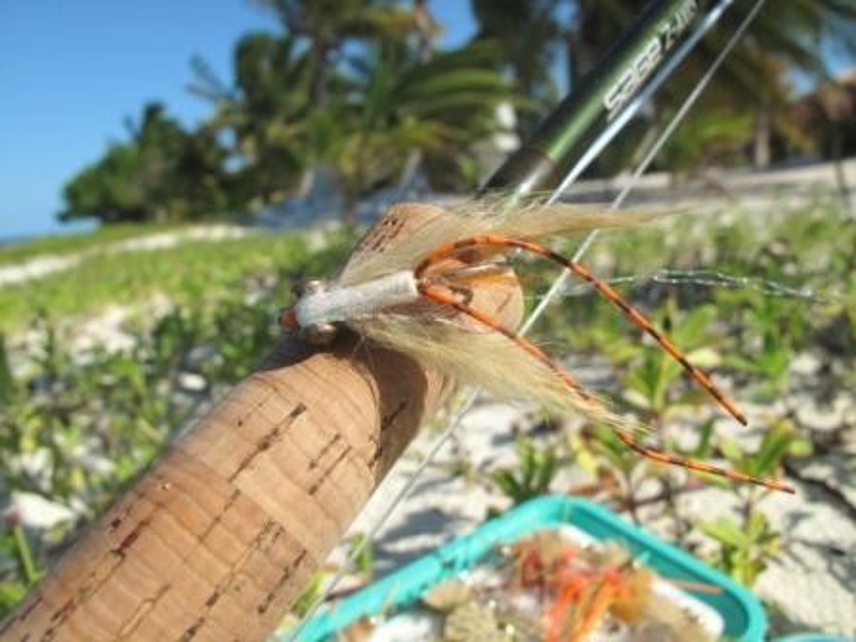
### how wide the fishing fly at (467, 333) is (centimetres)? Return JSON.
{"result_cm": 2.6}

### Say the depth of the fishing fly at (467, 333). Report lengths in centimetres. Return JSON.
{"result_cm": 16.8}

